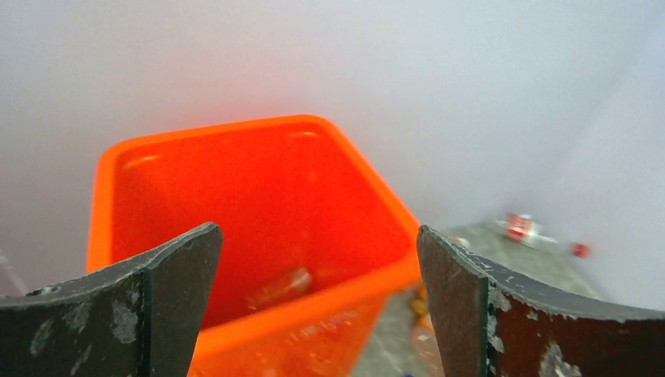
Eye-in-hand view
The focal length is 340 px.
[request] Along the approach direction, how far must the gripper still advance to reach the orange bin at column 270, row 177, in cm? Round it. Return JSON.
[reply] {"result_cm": 27}
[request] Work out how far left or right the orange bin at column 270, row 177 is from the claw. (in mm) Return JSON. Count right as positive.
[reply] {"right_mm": -90}
